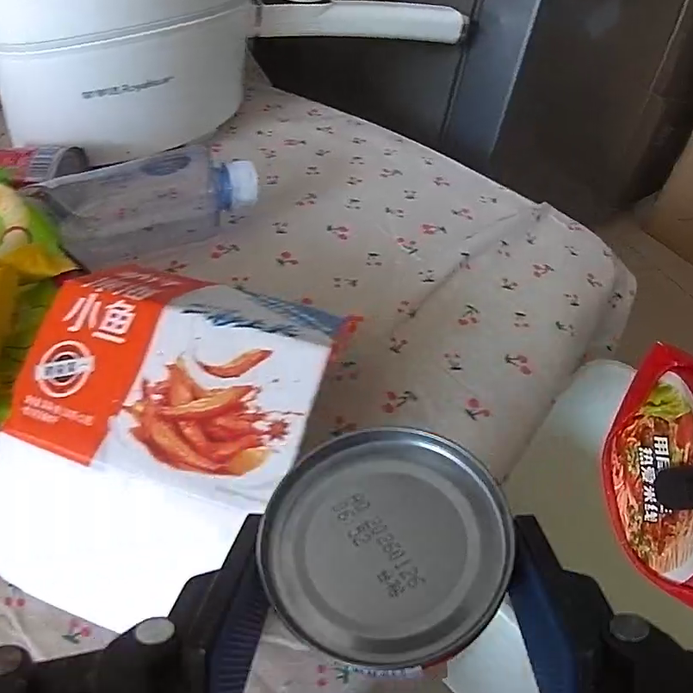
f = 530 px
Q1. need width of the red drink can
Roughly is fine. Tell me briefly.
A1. Probably around 5 cm.

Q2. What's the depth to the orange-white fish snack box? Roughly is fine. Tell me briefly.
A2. Approximately 18 cm.

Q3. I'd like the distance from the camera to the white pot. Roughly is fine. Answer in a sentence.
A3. I'd say 26 cm.

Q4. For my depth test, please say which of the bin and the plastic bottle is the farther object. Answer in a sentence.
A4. The bin is deeper.

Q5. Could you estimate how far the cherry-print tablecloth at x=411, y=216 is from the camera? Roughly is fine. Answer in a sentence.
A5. I'd estimate 35 cm.

